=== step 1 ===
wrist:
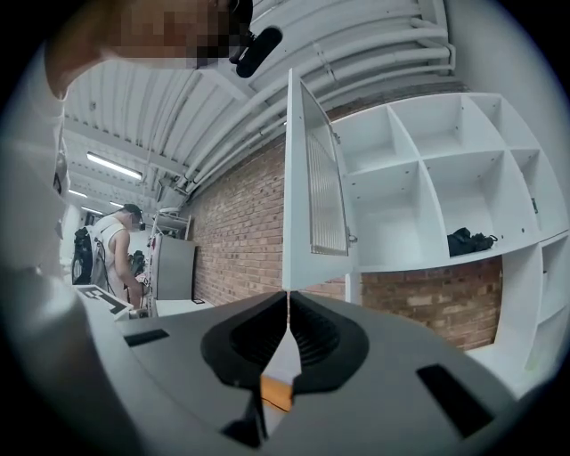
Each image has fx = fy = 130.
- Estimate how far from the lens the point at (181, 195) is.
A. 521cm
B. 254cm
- B.
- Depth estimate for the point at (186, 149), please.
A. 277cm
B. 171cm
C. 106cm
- B.
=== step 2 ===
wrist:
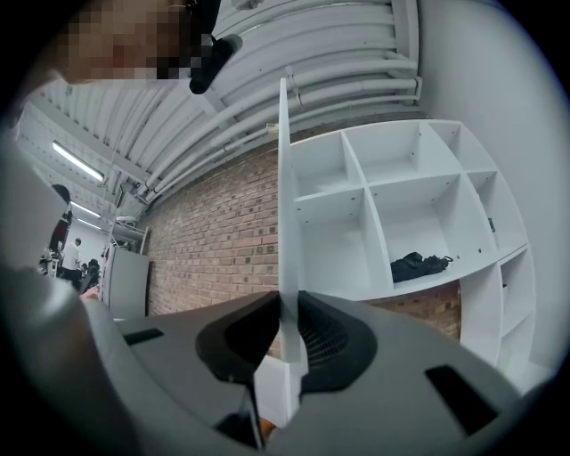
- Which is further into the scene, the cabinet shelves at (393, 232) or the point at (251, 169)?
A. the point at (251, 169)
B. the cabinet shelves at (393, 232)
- A.
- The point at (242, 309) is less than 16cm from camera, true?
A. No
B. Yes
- B.
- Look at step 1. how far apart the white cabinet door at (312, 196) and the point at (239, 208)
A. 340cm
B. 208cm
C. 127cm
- C.
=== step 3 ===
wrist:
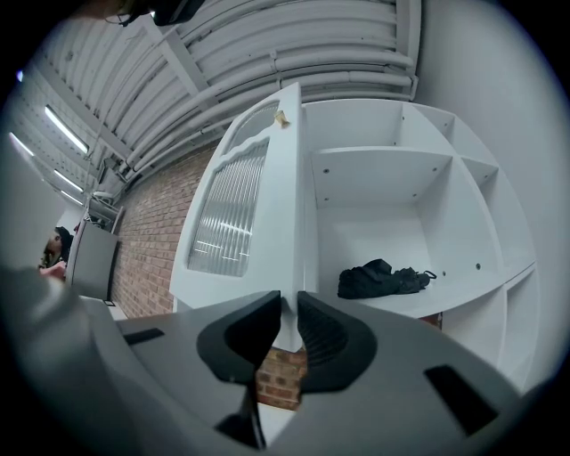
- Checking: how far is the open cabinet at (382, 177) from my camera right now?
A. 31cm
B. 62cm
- A.
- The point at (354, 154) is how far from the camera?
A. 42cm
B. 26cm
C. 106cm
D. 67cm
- B.
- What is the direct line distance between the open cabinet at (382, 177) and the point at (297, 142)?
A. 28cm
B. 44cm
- A.
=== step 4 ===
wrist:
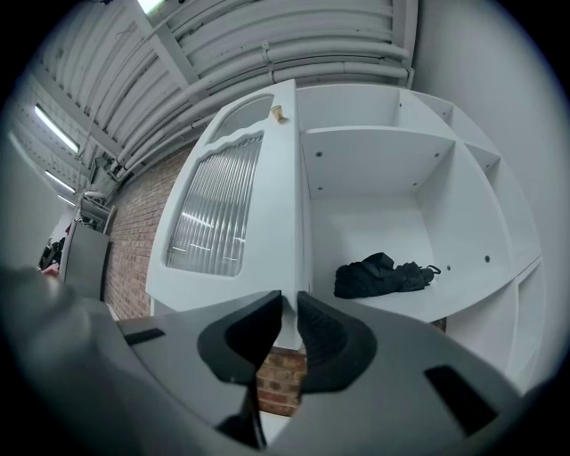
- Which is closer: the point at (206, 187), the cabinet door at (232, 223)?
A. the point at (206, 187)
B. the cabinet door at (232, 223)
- B.
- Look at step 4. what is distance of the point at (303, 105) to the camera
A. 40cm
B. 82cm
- A.
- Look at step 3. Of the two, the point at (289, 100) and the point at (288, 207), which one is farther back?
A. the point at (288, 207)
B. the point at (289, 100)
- B.
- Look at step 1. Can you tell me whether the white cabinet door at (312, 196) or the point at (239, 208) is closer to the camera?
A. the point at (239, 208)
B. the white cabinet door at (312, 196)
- B.
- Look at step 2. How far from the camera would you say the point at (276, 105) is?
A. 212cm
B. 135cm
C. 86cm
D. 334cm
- C.
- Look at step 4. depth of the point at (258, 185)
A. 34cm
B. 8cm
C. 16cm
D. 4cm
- C.
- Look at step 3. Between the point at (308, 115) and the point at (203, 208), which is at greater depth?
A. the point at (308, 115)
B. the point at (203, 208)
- A.
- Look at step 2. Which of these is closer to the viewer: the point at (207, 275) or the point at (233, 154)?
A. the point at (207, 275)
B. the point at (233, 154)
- A.
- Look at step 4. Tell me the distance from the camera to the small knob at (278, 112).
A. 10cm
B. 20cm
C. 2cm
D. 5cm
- B.
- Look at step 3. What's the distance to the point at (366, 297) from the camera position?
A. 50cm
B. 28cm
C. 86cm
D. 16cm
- B.
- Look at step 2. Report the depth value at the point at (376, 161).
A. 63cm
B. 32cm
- A.
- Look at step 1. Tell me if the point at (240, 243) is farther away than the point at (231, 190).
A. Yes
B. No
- B.
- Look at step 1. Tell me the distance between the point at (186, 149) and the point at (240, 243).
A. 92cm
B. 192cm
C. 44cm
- B.
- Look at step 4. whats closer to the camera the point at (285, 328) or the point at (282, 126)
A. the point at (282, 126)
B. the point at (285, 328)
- B.
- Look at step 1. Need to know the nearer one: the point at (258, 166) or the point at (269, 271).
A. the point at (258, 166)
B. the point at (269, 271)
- B.
